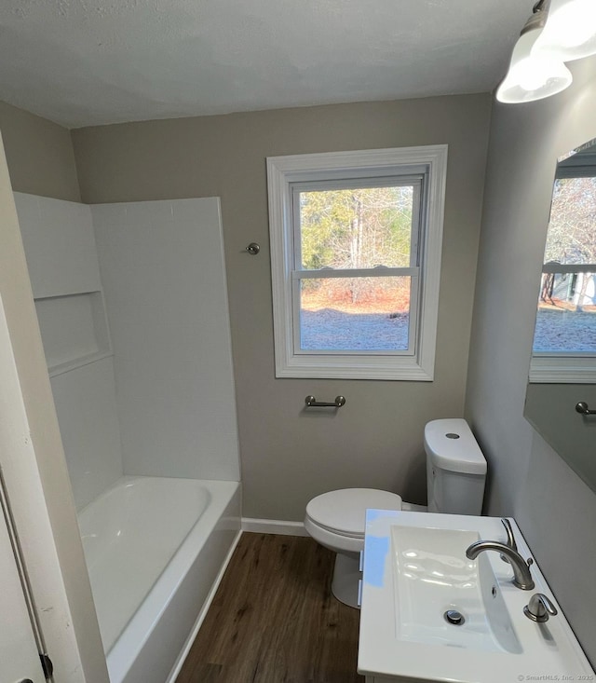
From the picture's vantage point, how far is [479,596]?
3.67ft

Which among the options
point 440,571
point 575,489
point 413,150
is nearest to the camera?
point 575,489

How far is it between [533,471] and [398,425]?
0.93 meters

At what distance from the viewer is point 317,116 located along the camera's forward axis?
1775mm

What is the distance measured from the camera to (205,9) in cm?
109

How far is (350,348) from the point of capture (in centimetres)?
214

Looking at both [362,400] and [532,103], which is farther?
[362,400]

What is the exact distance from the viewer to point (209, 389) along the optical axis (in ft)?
7.10

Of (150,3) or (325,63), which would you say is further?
(325,63)

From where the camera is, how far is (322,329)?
2.15 metres

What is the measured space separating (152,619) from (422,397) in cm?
153

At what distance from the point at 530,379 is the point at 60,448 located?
1.25 m

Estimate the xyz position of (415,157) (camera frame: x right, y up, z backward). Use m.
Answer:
(0.54, 0.85, -1.75)

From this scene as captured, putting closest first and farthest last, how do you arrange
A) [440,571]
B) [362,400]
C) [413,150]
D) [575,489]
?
[575,489] < [440,571] < [413,150] < [362,400]

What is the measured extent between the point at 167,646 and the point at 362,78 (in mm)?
2379

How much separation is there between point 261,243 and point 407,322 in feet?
2.92

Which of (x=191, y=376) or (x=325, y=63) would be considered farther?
(x=191, y=376)

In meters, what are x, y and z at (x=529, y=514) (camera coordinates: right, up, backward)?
(0.72, -0.54, -1.18)

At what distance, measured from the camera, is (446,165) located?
1730 mm

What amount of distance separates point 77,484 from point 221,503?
767mm

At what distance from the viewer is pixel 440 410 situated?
2010 millimetres

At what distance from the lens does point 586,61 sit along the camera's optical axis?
35.3 inches

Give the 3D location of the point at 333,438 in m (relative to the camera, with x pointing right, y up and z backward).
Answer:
(0.20, -0.55, -2.15)
